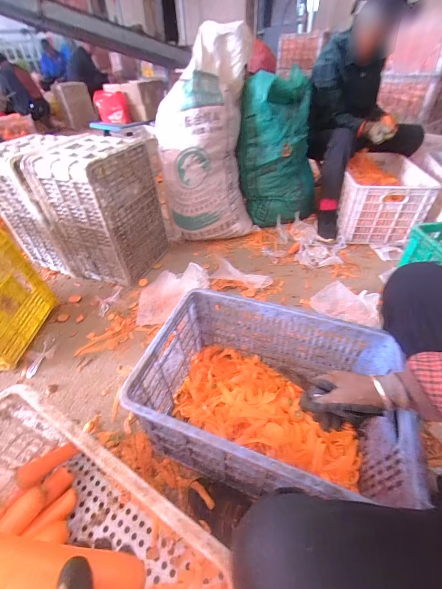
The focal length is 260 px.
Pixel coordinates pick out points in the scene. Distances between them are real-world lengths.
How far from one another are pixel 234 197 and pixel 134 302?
0.69 metres

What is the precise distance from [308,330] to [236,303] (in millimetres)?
189

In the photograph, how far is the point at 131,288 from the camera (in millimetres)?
1118

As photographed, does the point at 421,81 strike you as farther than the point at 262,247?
Yes

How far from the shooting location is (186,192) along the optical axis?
116.7 centimetres

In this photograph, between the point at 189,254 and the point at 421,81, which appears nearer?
the point at 189,254

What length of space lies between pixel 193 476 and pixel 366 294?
803 mm

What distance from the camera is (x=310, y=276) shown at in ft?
3.67

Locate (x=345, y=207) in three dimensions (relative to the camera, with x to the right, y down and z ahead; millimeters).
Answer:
(578, -406, 1230)

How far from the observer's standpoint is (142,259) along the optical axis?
1145 millimetres

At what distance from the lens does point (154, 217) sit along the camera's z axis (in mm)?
1167

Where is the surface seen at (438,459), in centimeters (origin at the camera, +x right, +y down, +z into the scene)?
(50.3, 38.1, 61.1)

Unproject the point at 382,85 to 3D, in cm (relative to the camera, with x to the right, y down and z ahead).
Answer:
(99.7, -128.7, 162.8)

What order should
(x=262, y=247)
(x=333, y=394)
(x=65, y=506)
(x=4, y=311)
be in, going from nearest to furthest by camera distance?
(x=333, y=394) < (x=65, y=506) < (x=4, y=311) < (x=262, y=247)

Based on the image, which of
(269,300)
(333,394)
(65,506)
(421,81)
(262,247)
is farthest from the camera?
(421,81)

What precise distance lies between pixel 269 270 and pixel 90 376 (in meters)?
0.79

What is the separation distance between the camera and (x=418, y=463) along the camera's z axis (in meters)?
0.40

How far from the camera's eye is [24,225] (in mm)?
1104

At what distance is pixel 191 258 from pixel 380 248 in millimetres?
864

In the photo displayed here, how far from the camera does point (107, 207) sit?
0.92m

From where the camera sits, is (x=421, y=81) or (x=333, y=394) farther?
(x=421, y=81)

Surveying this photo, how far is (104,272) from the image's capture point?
1109mm

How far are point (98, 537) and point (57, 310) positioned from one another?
0.76m
